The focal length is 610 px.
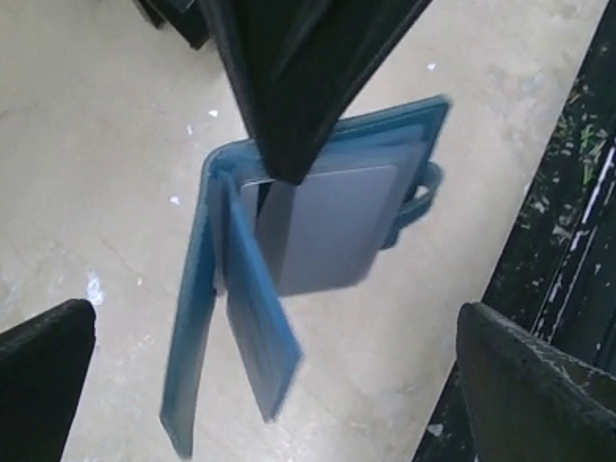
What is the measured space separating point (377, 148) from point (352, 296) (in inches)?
9.01

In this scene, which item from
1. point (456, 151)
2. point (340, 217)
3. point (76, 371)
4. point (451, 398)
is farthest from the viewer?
point (456, 151)

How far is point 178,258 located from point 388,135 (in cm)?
27.1

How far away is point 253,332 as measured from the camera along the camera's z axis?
18.7cm

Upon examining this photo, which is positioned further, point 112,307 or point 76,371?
point 112,307

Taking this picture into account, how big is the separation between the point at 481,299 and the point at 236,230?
0.892 ft

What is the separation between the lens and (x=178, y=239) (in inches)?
17.34

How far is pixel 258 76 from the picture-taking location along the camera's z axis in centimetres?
16.8

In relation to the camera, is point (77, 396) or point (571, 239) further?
point (571, 239)

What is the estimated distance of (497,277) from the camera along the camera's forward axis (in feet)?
1.352

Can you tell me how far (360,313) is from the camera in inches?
16.38

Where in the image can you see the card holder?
(271,274)

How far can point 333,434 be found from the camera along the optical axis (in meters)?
0.403

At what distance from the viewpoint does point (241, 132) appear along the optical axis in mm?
451

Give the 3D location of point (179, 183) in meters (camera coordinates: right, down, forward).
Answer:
(-0.094, -0.035, 0.449)

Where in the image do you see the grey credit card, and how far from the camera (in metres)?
(326, 227), 0.227 metres

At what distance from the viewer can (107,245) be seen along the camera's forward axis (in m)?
0.446

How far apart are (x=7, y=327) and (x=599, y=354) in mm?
408

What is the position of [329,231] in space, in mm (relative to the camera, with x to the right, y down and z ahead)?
(8, 0, 230)
